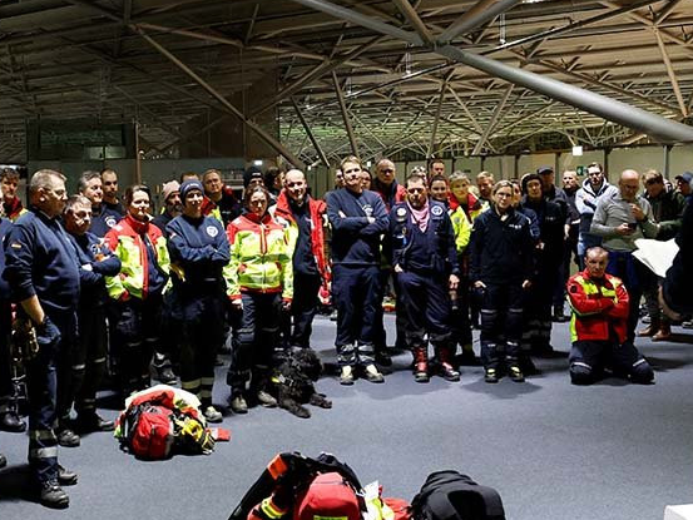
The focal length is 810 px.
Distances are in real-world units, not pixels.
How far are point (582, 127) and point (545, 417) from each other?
38.4 metres

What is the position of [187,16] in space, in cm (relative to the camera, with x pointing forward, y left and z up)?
(1575, 312, 473)

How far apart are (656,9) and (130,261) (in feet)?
47.9

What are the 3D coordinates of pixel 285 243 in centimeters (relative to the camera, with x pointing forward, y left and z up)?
(641, 50, 13)

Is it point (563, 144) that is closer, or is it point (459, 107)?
point (459, 107)

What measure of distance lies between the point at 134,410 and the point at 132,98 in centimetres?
2059

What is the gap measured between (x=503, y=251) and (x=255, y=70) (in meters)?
14.1

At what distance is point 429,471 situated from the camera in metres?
5.05

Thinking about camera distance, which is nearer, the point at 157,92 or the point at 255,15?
the point at 255,15

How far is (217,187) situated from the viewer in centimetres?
665

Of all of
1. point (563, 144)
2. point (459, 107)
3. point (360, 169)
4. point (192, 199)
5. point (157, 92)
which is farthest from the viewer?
point (563, 144)

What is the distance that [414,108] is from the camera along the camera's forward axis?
108ft

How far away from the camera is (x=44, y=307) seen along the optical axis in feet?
15.1

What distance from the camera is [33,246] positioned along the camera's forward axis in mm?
4572

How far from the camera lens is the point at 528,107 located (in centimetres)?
3374

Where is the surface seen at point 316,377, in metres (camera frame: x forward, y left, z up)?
(7.30, 0.28, -1.06)

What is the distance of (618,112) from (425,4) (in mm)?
4970

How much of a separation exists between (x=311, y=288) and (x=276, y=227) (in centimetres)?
119

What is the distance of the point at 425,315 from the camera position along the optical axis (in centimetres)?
785

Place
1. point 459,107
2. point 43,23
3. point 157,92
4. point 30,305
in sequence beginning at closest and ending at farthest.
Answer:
1. point 30,305
2. point 43,23
3. point 157,92
4. point 459,107

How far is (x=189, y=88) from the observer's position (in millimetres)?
22005

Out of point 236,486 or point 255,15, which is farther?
point 255,15

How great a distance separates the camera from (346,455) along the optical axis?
537 cm
